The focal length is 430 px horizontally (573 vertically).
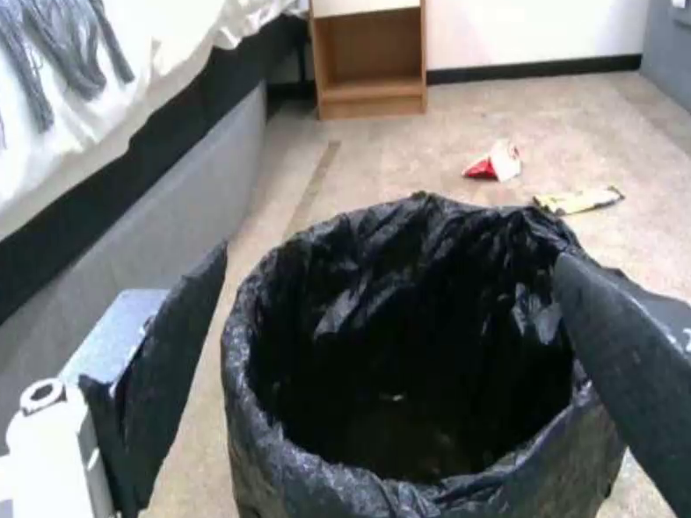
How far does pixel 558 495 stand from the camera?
21.5cm

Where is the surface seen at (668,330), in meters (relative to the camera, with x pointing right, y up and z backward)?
(0.067, -0.011, -0.087)

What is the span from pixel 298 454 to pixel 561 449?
129 mm

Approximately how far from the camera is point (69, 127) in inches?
19.80

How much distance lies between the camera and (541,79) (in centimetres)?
171.2

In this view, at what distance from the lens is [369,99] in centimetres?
158.5

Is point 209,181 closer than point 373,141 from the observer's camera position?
Yes

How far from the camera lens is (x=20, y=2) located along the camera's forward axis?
0.449 metres

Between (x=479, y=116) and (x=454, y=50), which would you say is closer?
(x=479, y=116)

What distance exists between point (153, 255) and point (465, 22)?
1451 mm

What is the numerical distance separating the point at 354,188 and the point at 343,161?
16.8 cm

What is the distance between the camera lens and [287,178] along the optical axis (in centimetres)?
126.3

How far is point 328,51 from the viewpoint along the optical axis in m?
1.687

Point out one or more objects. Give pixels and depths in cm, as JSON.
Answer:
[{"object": "packet", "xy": [492, 162], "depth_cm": 109.7}, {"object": "bin", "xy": [418, 373], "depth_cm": 45.1}]

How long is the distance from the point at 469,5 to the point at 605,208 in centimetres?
101.0

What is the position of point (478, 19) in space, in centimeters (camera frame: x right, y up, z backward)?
(53.1, 71.7, -171.4)

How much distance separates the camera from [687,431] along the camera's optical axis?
0.081 metres

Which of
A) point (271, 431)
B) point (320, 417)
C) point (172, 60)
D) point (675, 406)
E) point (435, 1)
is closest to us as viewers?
point (675, 406)
